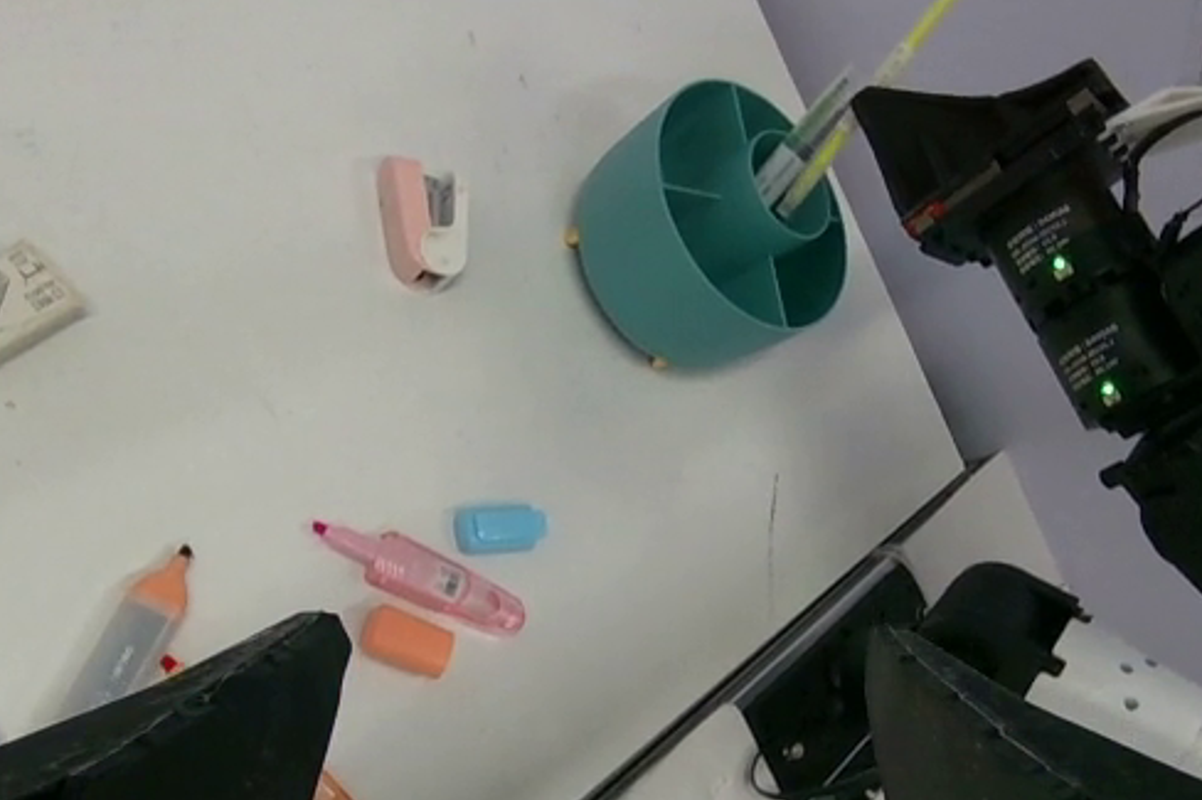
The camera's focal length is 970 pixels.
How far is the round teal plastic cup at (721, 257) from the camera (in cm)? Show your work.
True span ≈ 13.9 cm
Edges: (637, 123), (775, 342)
Span in the image = √((775 - 637)² + (342 - 123)²) = 259 px
Distance = focal length × true span / span in the image = 970 × 13.9 / 259 = 52.1 cm
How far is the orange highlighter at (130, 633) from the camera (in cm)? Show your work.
True span ≈ 2.3 cm
Edges: (108, 621), (161, 652)
Span in the image = √((161 - 108)² + (652 - 621)²) = 61 px
Distance = focal length × true span / span in the image = 970 × 2.3 / 61 = 36.6 cm
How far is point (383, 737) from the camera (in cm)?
44.3
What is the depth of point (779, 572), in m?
0.630
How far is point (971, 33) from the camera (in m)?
0.690
